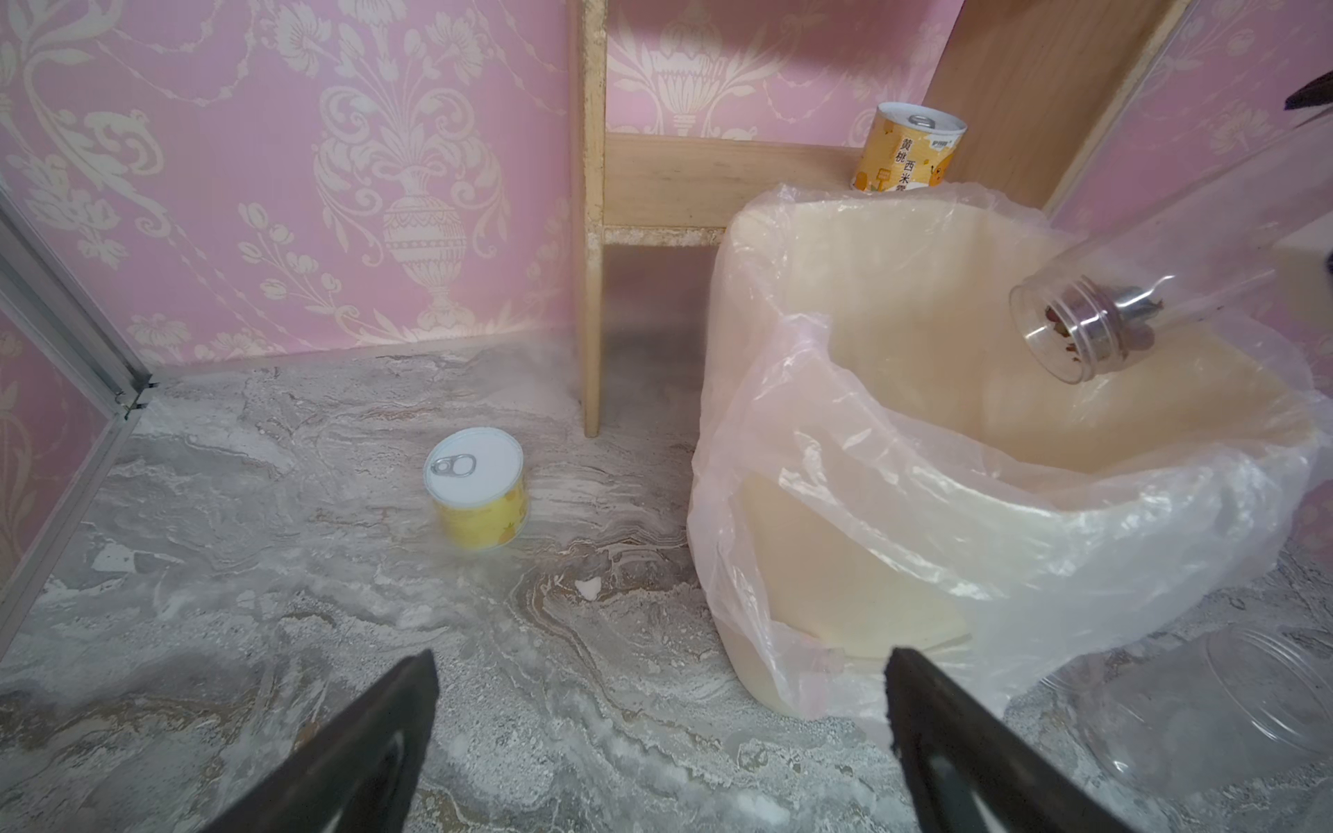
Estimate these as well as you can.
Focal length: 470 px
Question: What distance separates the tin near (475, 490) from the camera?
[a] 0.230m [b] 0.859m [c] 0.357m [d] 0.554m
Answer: c

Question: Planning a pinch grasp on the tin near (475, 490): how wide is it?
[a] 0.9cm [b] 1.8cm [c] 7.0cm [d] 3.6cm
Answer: c

